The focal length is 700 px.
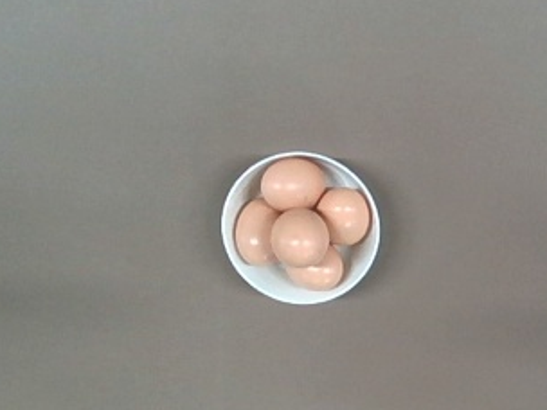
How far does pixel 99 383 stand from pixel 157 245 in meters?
0.144

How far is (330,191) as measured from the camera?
21.37 inches

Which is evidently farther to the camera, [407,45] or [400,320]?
[400,320]

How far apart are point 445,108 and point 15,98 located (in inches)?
13.30

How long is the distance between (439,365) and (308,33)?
30.2 centimetres

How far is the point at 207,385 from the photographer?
2.070 feet

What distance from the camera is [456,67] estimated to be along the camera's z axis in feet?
1.756

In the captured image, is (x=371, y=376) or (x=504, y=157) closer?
(x=504, y=157)

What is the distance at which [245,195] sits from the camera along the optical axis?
1.831 feet

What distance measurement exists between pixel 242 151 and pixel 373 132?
107 mm

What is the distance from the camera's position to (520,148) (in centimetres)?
54.1

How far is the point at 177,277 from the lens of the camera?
611mm

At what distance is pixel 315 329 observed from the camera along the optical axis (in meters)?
0.604

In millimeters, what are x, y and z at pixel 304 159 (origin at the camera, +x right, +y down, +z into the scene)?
(26, -35, 546)

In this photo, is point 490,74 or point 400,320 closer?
point 490,74

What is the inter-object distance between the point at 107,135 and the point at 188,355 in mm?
198

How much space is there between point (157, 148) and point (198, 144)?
3.4 centimetres

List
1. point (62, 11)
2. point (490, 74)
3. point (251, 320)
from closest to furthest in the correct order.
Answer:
point (490, 74) < point (62, 11) < point (251, 320)

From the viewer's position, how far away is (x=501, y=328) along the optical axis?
22.77 inches

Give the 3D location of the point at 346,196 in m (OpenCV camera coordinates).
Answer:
(0.056, -0.006, 0.532)

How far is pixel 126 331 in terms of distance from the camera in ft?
2.067

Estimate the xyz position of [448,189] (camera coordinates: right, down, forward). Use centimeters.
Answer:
(14.3, -1.3, 55.8)

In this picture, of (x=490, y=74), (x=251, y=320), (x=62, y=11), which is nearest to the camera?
(x=490, y=74)
